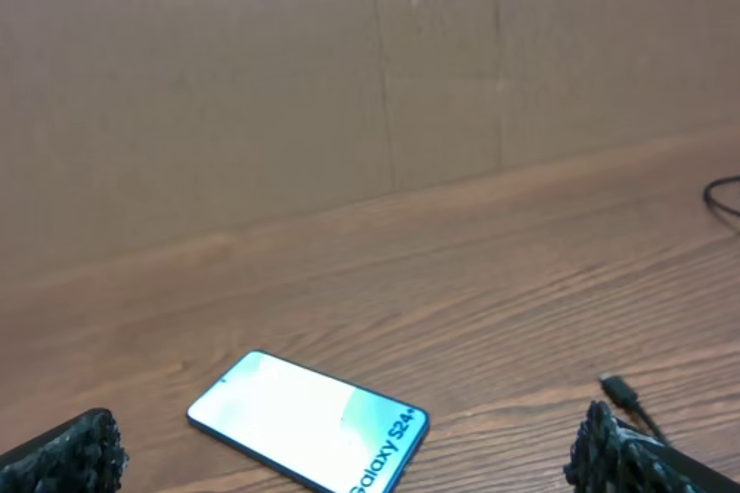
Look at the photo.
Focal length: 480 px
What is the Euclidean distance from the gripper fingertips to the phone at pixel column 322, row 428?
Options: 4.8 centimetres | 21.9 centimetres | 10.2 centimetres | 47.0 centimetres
21.9 centimetres
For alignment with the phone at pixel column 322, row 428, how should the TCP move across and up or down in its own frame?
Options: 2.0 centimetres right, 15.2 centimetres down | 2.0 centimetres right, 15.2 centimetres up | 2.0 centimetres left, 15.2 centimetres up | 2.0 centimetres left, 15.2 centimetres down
2.0 centimetres left, 15.2 centimetres down
